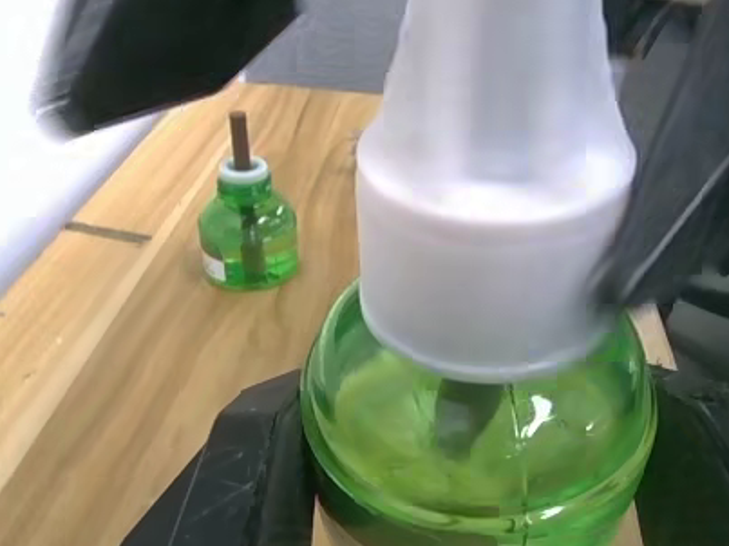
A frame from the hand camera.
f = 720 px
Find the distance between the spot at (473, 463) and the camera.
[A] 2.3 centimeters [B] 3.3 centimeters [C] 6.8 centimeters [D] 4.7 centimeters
[C]
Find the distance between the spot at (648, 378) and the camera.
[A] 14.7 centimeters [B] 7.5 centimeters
[B]
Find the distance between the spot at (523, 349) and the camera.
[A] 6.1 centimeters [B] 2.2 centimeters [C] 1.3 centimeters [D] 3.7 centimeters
[A]
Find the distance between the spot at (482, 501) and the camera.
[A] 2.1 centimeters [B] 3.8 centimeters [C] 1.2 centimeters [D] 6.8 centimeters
[D]
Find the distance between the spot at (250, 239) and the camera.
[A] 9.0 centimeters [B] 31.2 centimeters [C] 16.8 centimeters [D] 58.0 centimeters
[B]
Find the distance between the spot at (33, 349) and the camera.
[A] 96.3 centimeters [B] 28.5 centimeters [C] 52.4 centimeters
[B]
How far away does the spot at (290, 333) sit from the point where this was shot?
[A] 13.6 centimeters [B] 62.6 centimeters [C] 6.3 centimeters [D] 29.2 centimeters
[D]
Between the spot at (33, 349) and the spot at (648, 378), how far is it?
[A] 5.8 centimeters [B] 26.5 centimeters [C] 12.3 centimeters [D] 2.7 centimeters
[B]
